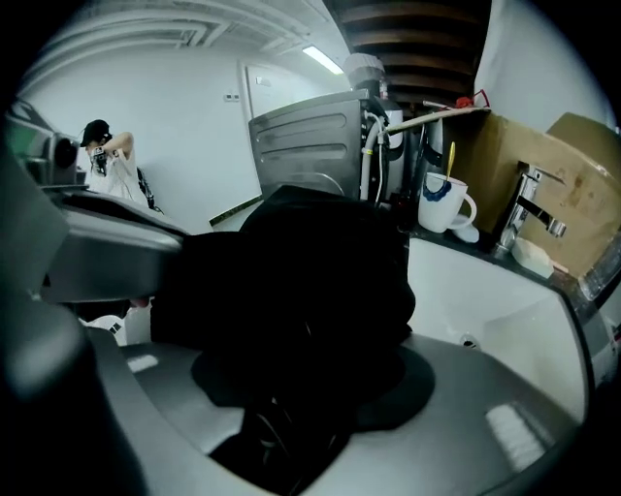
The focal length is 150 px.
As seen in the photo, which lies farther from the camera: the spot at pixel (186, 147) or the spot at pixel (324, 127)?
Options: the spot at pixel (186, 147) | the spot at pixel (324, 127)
the spot at pixel (186, 147)
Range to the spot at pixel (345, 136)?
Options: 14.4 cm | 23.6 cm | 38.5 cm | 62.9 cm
38.5 cm
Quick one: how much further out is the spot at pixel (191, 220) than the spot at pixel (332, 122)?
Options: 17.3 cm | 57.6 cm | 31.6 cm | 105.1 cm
105.1 cm
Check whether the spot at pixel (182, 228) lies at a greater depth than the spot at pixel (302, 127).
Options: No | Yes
Yes
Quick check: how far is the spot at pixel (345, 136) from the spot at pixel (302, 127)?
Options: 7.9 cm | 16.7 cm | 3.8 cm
16.7 cm
